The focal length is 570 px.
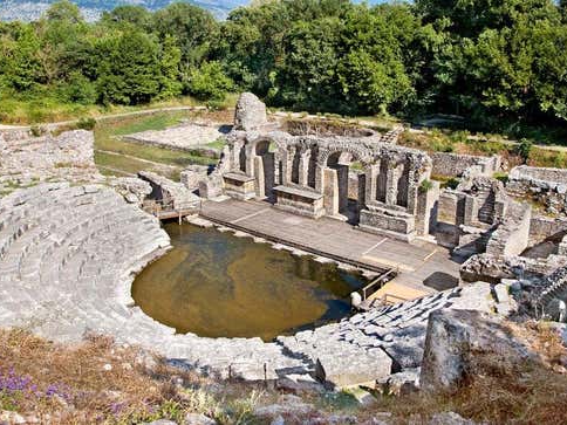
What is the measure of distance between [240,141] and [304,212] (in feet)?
16.1

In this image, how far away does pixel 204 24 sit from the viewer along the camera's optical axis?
65.0 meters

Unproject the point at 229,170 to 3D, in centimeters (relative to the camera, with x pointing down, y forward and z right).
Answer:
(-195, 2608, -251)

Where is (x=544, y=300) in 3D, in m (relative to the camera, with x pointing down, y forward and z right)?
(1.96, 12.61, 5.83)

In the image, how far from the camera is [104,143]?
3784 cm

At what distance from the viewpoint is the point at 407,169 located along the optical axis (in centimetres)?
2132

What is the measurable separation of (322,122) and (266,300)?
25.4 metres

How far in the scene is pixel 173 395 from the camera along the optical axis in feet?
24.2

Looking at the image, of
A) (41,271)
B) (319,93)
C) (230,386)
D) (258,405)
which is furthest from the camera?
(319,93)

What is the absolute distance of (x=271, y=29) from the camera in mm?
54381

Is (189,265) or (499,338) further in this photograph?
(189,265)

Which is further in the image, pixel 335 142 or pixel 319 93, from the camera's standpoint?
pixel 319 93

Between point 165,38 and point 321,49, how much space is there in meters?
17.3

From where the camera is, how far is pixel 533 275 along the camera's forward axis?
15215 mm

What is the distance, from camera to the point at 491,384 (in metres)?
6.73

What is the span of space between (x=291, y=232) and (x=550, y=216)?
9256mm

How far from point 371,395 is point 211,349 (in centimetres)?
438

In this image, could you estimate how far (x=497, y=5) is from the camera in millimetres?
41668

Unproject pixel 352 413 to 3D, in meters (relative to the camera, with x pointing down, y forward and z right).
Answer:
(2.44, 6.85, 0.83)

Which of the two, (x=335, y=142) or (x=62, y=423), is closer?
(x=62, y=423)

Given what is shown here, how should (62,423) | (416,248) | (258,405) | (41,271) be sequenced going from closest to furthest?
(62,423) → (258,405) → (41,271) → (416,248)

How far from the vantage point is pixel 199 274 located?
60.5ft

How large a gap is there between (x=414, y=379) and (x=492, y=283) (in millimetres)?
6795
